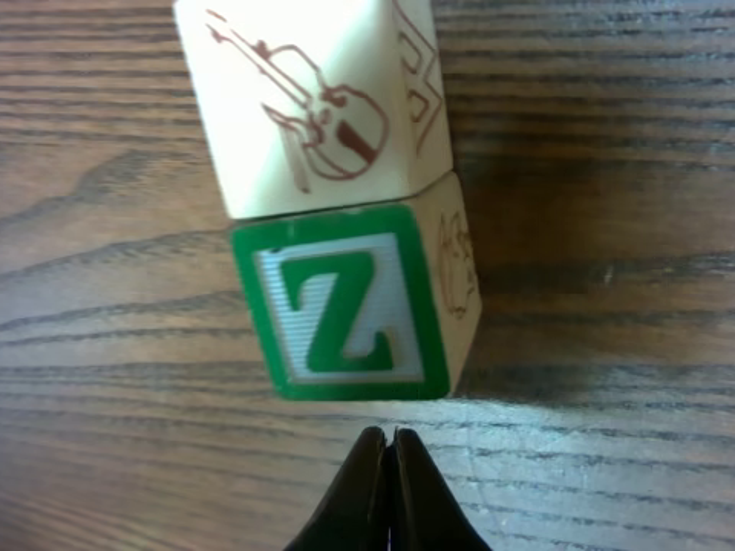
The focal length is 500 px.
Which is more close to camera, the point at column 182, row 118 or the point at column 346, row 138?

point at column 346, row 138

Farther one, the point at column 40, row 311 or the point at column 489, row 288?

point at column 40, row 311

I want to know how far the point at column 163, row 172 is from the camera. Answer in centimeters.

11.3

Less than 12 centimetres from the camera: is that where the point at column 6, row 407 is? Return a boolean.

false

